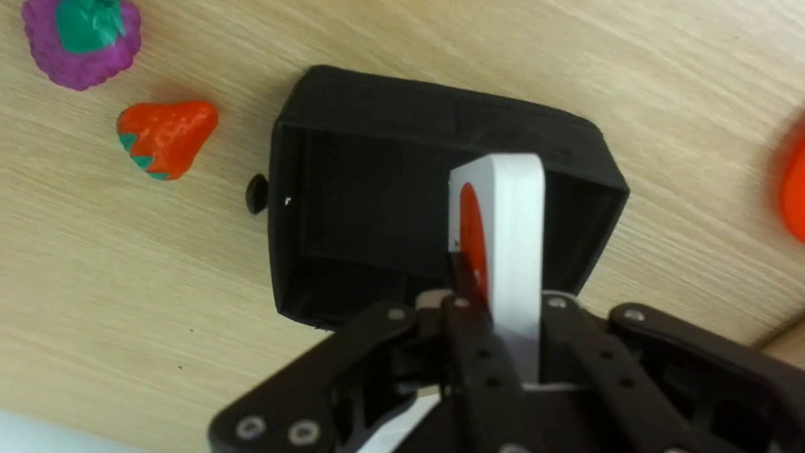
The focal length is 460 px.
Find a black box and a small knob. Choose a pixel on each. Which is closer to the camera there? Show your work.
Black box: at (375, 134), depth ≈ 20.6 cm
Small knob: at (258, 184), depth ≈ 26.7 cm
Comparison: 20.6 < 26.7
Closer to the camera: black box
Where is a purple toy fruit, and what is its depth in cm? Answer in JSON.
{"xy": [82, 32], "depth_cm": 20.8}
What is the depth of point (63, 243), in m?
0.357
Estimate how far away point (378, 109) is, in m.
0.222
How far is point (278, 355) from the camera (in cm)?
42.8
